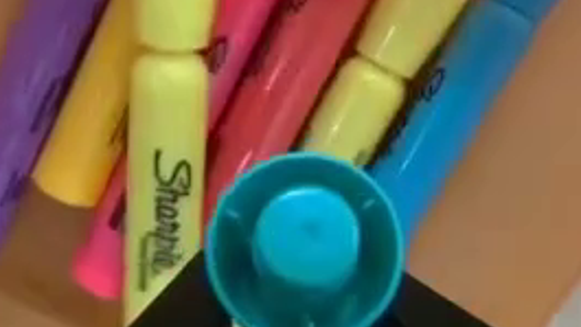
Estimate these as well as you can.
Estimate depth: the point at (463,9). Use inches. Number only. 6.6
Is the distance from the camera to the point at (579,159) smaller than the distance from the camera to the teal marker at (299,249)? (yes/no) No.
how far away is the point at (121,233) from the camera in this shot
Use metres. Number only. 0.169
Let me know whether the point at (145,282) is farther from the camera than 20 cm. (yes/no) No.
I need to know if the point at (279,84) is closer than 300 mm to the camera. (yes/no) Yes.
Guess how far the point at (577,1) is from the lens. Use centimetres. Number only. 17.7
